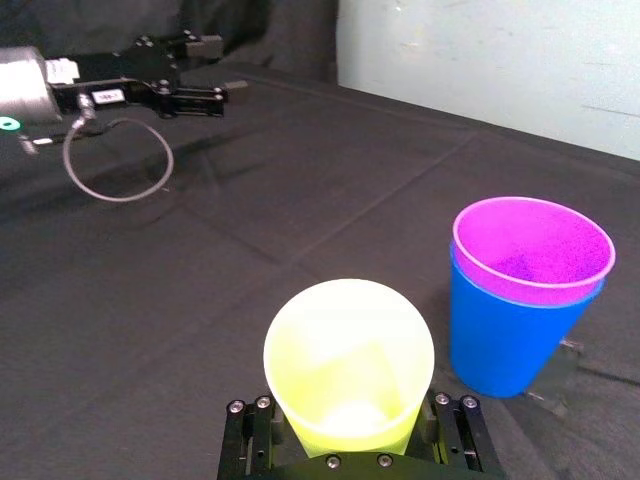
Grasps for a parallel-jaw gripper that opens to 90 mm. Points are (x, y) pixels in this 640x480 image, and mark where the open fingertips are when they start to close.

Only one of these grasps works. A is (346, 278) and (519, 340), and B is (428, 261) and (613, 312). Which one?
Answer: B

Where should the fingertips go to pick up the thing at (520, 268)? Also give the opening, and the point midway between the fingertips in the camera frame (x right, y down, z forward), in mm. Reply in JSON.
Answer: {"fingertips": [[427, 257], [617, 315]], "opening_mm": 85, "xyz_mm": [90, 18, 187]}

